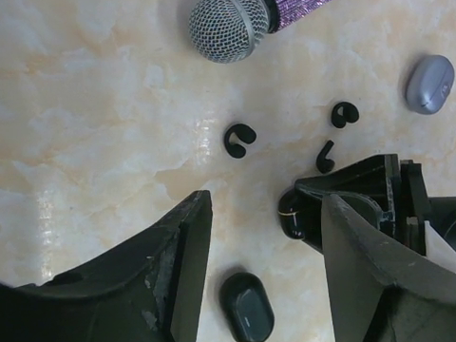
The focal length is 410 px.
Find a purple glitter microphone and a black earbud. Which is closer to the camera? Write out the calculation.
Purple glitter microphone: at (240, 12), depth ≈ 26.4 cm
Black earbud: at (246, 136), depth ≈ 32.3 cm
Depths: 26.4 < 32.3
Closer: purple glitter microphone
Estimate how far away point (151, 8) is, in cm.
28.2
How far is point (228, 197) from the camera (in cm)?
33.2
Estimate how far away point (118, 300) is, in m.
0.059
